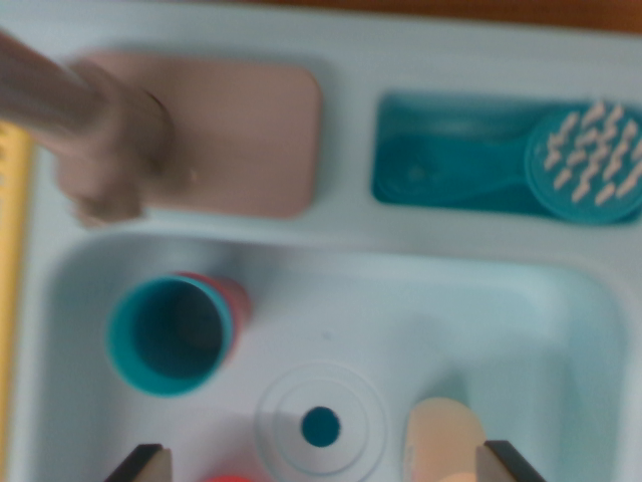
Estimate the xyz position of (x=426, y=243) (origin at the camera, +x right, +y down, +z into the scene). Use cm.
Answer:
(3.5, -0.1, 20.8)

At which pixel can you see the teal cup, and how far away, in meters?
(166, 336), 0.246 meters

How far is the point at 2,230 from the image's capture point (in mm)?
205

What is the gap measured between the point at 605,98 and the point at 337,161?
90 millimetres

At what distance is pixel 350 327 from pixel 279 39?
0.418 ft

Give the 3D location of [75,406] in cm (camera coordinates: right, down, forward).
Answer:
(-9.6, 6.1, 23.8)

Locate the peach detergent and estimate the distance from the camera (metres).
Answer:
(443, 437), 0.228 metres

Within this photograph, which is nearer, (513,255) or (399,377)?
(513,255)

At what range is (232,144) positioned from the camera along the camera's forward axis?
19.1 cm

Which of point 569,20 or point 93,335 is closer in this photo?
point 93,335

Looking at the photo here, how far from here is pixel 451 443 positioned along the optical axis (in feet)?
0.729

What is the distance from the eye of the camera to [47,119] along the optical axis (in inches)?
5.45

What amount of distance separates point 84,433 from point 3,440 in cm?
3.9

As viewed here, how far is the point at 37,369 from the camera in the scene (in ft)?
0.706

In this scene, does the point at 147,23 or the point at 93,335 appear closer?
the point at 147,23

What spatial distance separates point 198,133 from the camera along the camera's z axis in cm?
19.1

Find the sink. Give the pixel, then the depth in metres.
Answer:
(562, 321), 0.257 metres

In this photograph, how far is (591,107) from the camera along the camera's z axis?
200 millimetres

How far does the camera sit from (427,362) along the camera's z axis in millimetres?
272
